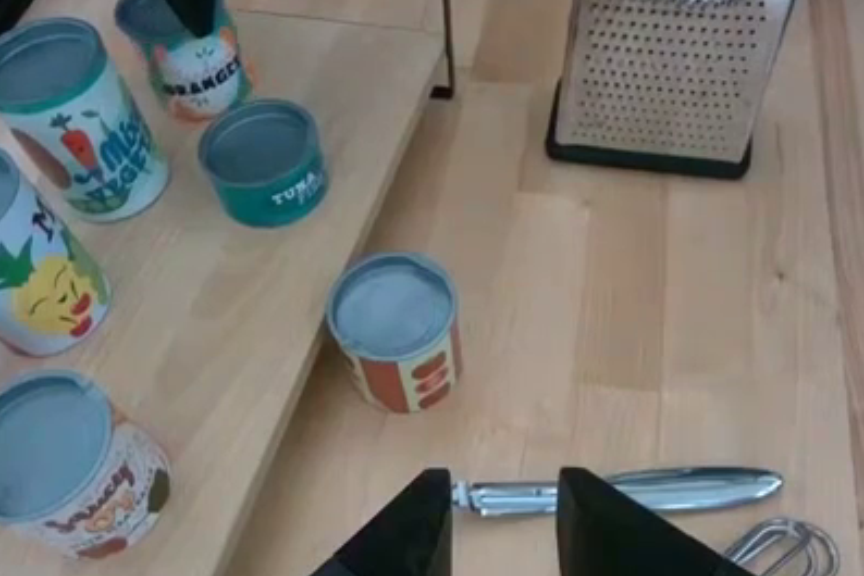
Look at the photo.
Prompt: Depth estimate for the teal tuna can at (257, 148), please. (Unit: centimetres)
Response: 38.0

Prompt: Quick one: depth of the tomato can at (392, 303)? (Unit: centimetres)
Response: 35.2

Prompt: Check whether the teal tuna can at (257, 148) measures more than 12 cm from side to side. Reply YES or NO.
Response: NO

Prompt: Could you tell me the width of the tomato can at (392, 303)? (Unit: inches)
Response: 2.3

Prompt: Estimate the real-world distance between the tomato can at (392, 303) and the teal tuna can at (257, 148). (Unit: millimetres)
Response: 118

